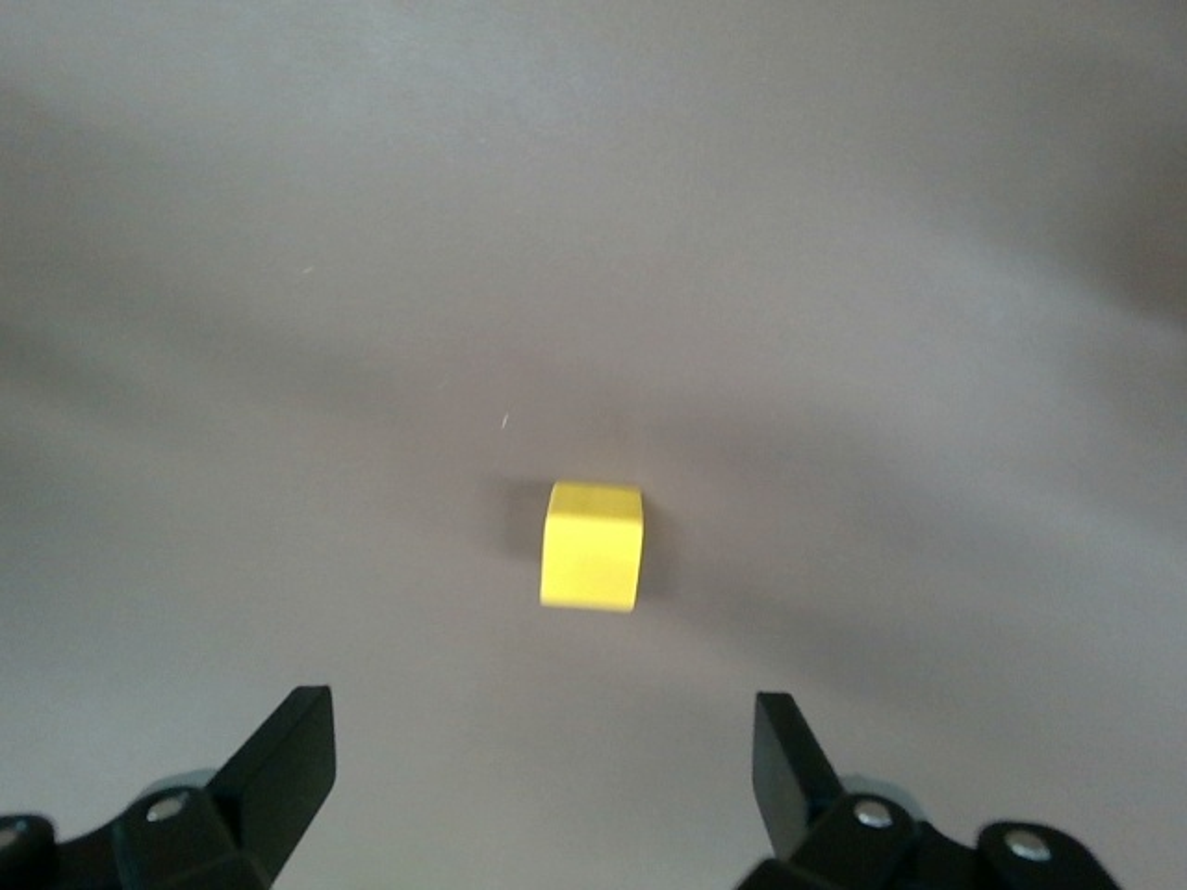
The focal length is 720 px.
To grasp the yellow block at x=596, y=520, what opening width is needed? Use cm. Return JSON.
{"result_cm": 5.0}
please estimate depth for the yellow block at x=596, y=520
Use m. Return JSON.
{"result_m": 0.362}
